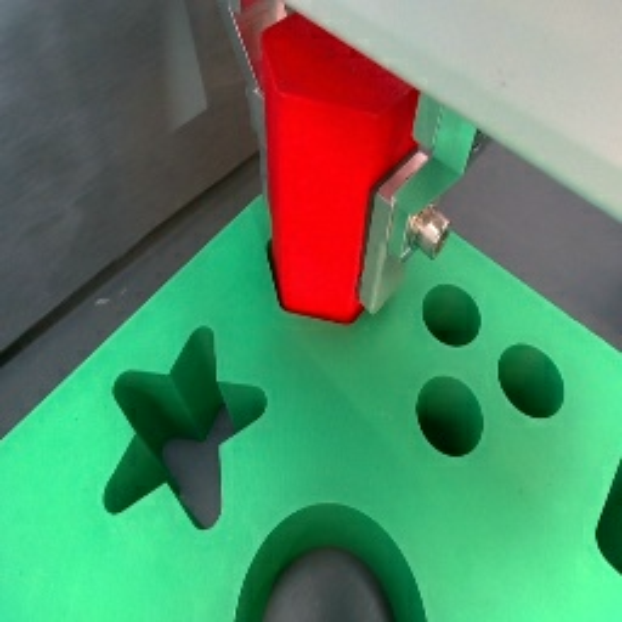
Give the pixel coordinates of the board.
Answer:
(292, 465)

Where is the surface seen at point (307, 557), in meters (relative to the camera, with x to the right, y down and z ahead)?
(0.001, 0.068, 0.141)

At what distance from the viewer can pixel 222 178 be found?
0.834ft

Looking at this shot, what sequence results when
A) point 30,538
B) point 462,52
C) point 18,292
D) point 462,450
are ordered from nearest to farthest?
point 462,52 < point 30,538 < point 462,450 < point 18,292

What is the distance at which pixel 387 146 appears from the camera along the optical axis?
0.104 meters

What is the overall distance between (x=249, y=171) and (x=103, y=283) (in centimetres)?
10.9

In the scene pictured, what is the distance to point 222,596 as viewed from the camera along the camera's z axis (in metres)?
0.107

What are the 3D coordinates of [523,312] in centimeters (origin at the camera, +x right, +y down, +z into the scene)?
(8.3, 0.0, 14.3)

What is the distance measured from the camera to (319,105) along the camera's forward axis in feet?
0.325

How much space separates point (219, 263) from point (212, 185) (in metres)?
0.105

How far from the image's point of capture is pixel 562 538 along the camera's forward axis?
0.110m

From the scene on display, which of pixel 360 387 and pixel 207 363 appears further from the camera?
pixel 207 363

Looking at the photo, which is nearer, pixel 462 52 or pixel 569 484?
pixel 462 52

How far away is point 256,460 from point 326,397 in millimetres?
29

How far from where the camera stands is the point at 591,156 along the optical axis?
6.0cm

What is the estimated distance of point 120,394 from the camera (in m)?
0.142

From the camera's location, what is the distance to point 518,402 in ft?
0.494

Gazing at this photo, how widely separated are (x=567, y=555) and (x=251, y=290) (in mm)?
122
